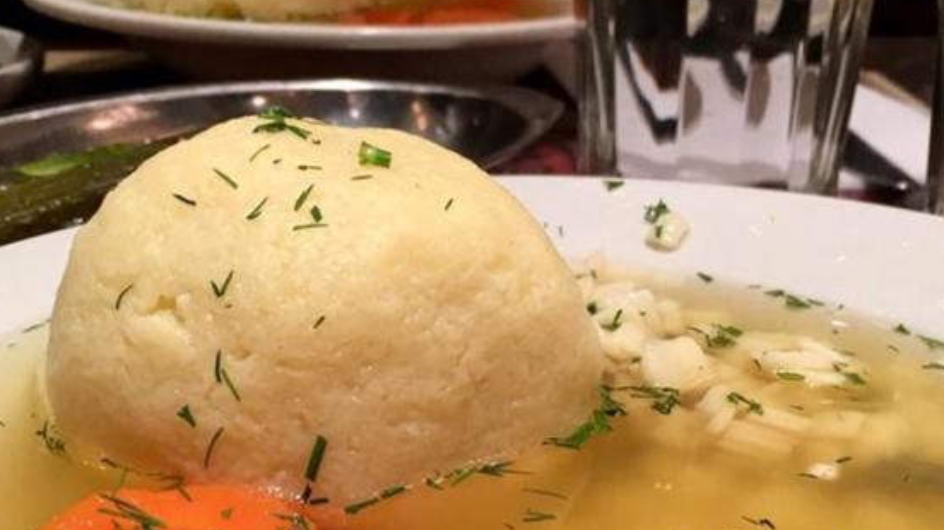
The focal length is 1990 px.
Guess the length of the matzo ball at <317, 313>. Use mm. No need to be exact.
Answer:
From one end to the other, the matzo ball at <317, 313> is roughly 71 millimeters.
